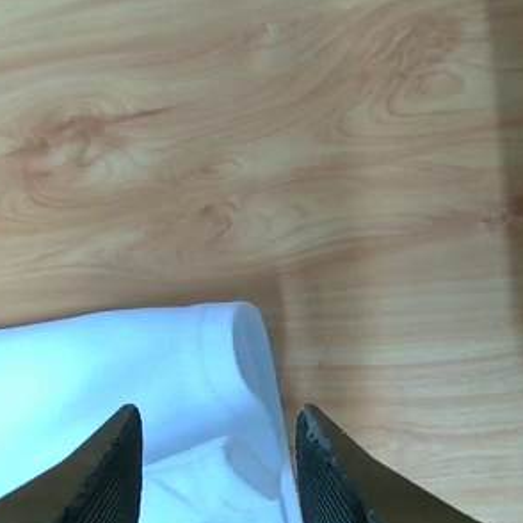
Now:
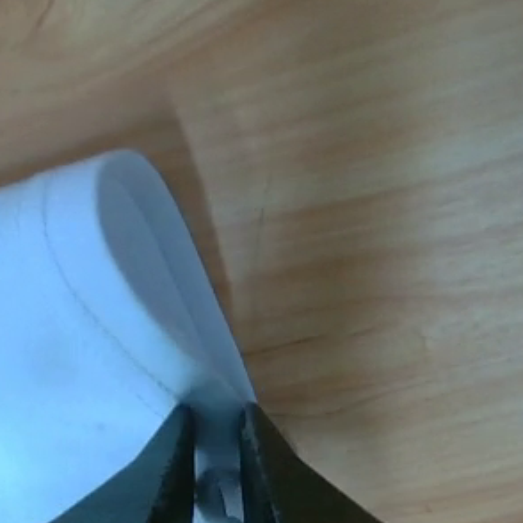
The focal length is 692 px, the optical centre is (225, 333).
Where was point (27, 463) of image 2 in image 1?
hidden
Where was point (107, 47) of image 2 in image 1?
[253, 255]
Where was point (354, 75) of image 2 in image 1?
[385, 299]
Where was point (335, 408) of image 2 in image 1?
hidden
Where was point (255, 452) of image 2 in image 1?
on the gripper
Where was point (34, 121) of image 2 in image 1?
[200, 285]
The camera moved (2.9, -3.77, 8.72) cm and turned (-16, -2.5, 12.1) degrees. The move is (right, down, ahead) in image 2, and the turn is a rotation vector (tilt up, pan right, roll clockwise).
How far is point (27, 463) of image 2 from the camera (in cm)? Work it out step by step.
Same point in image 1: hidden, so can't triangulate
Depth ~ 15.9 cm
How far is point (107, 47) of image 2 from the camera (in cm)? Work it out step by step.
Same point in image 1: (253, 255)
Lens distortion: small
Corrected for the turn = (253, 255) rotated by (16, 2.5, -12.1) degrees = (247, 40)
Parallax in x = 247 - 107 = 140 px
Pixels from centre = 247 - 225 = 22 px
Depth = (focal length * move right - pixels from centre * move ahead) / parallax = (692 * 2.9 - 22 * 8.72) / 140 = (2006.8 - 191.84) / 140 = 1814.96 / 140 = 13.0 cm
